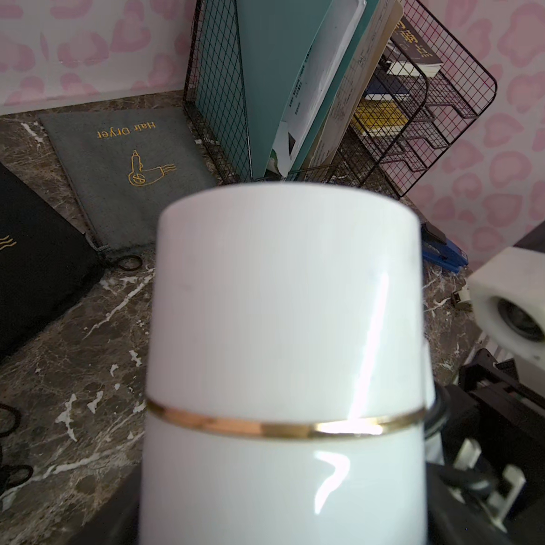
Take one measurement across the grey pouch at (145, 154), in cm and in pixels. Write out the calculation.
Actual size ≈ 20.5 cm
Opposite edges: (73, 190), (192, 132)
Size in pixels = sqrt((192 - 73)^2 + (190 - 132)^2) = 132 px
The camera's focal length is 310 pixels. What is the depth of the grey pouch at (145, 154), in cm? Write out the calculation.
Distance from the camera = focal length * actual size / size in pixels = 310 * 20.5 / 132 = 48.1 cm
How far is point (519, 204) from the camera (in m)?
0.666
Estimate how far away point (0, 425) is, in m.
0.296
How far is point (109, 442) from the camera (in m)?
0.321
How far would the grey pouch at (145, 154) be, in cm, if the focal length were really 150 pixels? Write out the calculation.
Distance from the camera = focal length * actual size / size in pixels = 150 * 20.5 / 132 = 23.3 cm
